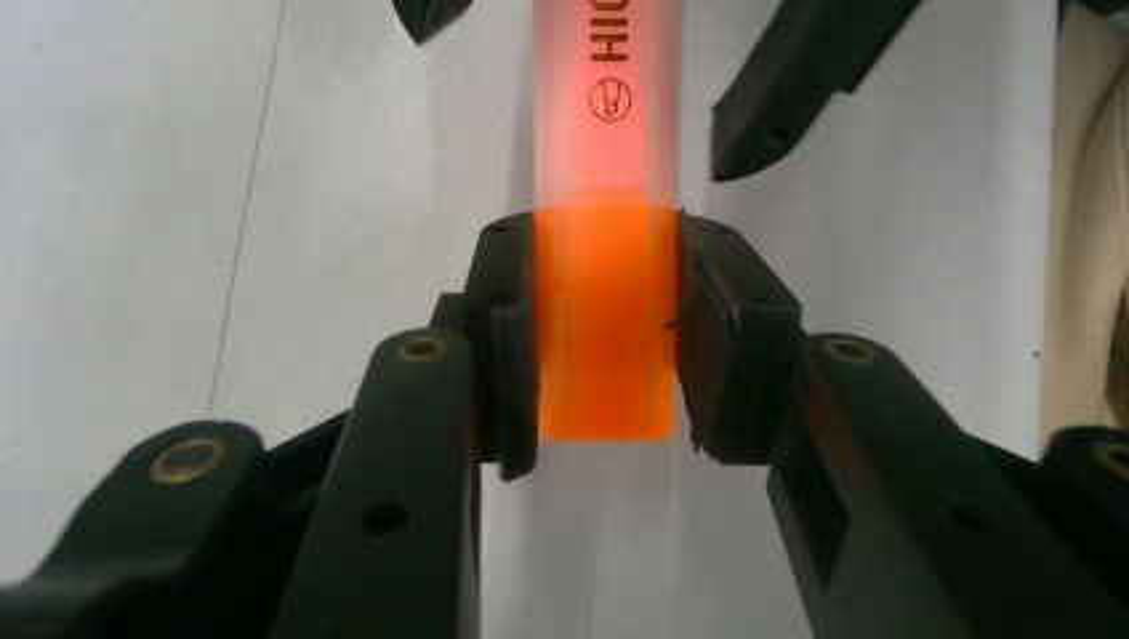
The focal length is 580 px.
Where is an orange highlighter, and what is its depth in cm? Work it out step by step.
Location: (605, 219)
Endpoints: (536, 220), (675, 220)
Size in pixels = 675 − 536 = 139 px
Real size ≈ 2.1 cm
Distance = focal length × real size ÷ size in pixels = 580 × 2.1 ÷ 139 = 8.8 cm
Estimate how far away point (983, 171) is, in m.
0.151
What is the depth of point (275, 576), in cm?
6.3
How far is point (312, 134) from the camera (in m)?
0.138
